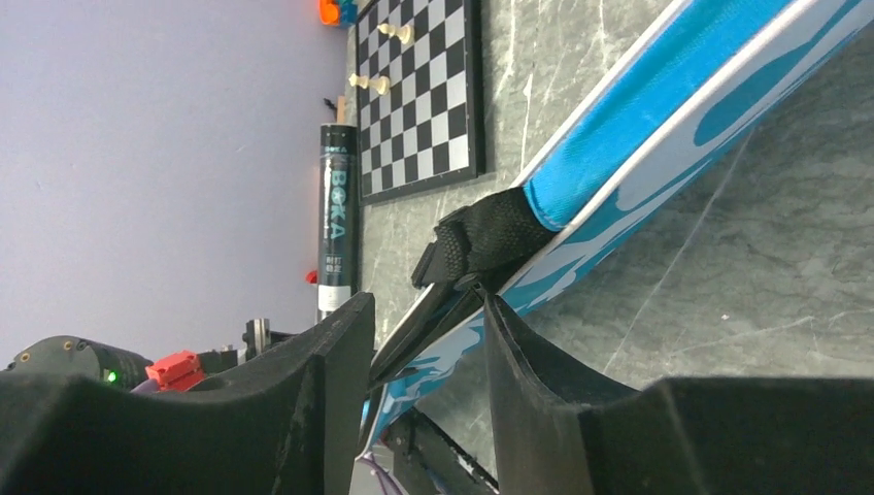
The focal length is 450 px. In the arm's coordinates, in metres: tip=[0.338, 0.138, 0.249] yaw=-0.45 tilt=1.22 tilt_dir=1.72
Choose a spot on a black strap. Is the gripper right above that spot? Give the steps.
Black strap: at (479, 242)
Spot straight below the gripper: (754, 279)
Gap right in the picture ≈ 0.008 m, after correcting for the viewing angle (in raw pixels, the point is left of the landing spot)
Gap up in the picture ≈ 0.020 m
Picture right, in the arm's axes = (cos(yaw), sin(yaw)) = (cos(-0.45), sin(-0.45)) = (0.900, -0.435)
Picture up, in the arm's axes = (-sin(yaw), cos(yaw)) = (0.435, 0.900)
Move = gap right · picture right + gap up · picture up = 0.008 · (0.900, -0.435) + 0.020 · (0.435, 0.900) = (0.016, 0.015) m
Goal = tip + move = (0.338, 0.138) + (0.016, 0.015) = (0.354, 0.153) m
Length of the move = √(0.016² + 0.015²) = 0.022 m
Lined up (within 0.02 m)? 0.022 ≥ 0.02, so no
